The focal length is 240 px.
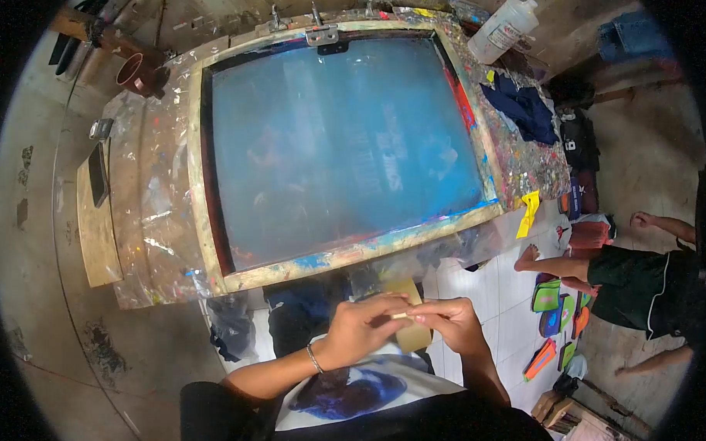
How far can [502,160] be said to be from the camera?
0.429 metres

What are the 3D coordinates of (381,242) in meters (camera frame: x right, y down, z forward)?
(0.042, 0.034, 0.354)

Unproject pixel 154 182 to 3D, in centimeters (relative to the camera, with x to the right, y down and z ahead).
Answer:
(-39.9, -7.9, 34.8)

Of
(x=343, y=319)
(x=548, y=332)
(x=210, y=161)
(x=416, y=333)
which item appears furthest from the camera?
(x=548, y=332)

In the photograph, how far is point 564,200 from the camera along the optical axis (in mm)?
1140

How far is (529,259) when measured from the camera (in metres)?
1.196

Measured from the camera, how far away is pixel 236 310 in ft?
3.046

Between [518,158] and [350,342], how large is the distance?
0.511 metres

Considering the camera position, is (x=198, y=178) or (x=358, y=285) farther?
(x=358, y=285)

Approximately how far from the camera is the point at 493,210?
38.3 cm

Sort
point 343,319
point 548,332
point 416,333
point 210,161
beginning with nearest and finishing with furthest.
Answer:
point 343,319 → point 416,333 → point 210,161 → point 548,332

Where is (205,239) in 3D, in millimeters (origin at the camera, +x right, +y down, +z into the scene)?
(-235, 30, 326)

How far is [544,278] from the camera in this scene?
124.3 centimetres

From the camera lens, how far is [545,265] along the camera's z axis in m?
1.250

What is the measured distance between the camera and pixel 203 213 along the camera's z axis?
32.5 cm

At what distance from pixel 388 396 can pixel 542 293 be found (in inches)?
66.40

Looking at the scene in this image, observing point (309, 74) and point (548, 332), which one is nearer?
point (309, 74)

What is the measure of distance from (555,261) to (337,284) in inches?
68.84

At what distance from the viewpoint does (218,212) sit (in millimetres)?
354

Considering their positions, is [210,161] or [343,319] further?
[210,161]

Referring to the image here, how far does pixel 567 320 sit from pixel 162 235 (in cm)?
259.2

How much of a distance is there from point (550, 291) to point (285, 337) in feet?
5.934

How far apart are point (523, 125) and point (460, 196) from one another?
0.980 ft
